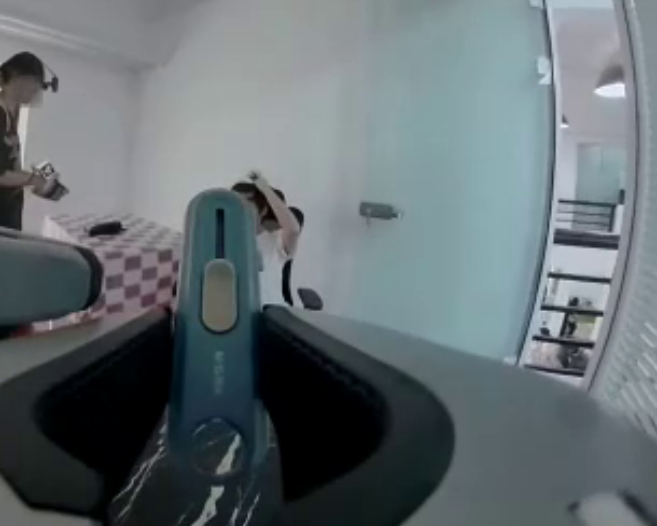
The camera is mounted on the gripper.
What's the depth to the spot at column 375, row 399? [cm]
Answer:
It's 8.2 centimetres away.
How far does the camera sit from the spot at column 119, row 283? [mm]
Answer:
It's roughly 1256 millimetres from the lens.
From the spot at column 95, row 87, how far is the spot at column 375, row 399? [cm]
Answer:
That's roughly 320.1 centimetres.
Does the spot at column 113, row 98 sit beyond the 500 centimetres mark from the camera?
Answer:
no
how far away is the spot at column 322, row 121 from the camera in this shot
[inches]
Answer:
I'd estimate 72.0 inches.
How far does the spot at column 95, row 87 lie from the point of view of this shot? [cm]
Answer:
Its depth is about 206.0 centimetres.
